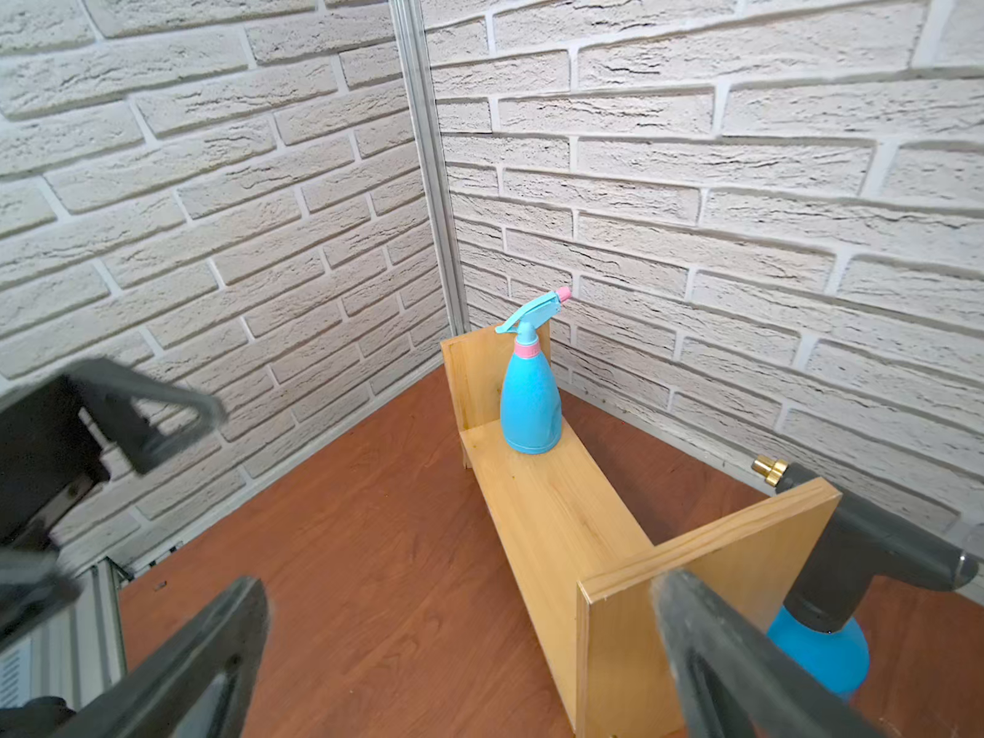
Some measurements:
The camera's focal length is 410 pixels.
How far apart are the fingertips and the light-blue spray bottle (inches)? 17.1 inches
